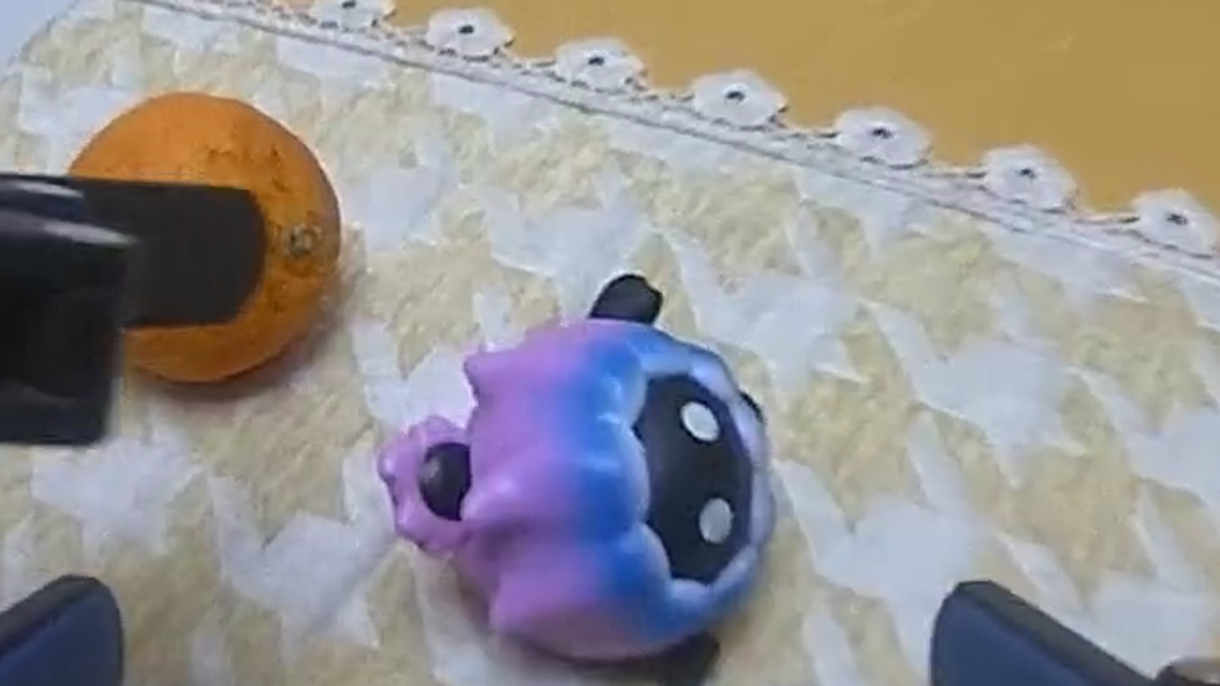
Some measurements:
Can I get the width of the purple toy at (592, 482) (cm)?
It's about 5.6 centimetres across.
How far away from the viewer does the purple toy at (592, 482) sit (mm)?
191 millimetres.
